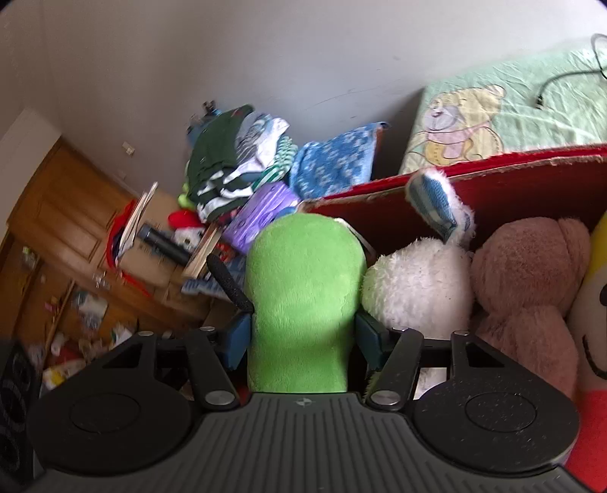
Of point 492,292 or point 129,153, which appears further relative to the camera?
point 129,153

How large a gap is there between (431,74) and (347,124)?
0.874 feet

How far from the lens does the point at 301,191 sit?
0.573 m

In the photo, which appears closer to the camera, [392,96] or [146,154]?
[392,96]

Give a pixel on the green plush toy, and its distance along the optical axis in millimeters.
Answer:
(303, 299), 126 millimeters

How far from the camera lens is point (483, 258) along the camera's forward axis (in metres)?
0.119

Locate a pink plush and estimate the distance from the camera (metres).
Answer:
(530, 273), 0.093 metres

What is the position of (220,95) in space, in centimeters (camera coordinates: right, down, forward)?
(-25.0, -44.5, 72.5)

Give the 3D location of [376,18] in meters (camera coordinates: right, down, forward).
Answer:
(0.130, -0.415, 0.380)

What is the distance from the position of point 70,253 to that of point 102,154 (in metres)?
0.847

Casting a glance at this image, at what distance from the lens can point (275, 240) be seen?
0.463ft

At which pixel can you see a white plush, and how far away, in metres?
[417,284], 0.122 metres

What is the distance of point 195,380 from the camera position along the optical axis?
0.062 m

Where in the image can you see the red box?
[530, 179]

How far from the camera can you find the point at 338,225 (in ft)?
0.480

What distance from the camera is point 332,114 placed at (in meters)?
0.651

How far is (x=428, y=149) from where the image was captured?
13.99 inches

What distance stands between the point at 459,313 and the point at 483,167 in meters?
0.078

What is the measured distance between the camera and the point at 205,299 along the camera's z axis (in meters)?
1.156

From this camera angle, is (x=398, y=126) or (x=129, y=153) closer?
(x=398, y=126)

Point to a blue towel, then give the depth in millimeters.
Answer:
(334,164), 545 millimeters

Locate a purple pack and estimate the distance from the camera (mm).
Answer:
[262,212], 521 mm

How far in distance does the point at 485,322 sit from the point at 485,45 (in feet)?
1.631
